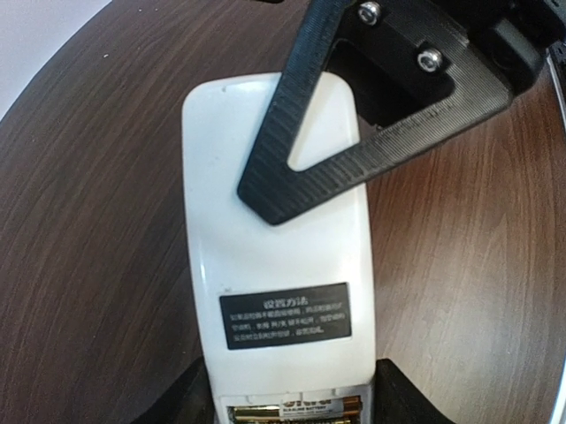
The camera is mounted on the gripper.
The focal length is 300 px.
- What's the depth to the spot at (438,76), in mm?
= 67
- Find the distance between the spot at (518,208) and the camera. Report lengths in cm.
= 18.2
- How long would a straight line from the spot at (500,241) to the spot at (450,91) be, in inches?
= 6.3
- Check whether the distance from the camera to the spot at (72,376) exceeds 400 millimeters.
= no
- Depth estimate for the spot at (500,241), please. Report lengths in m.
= 0.175
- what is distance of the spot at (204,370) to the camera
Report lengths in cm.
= 8.2
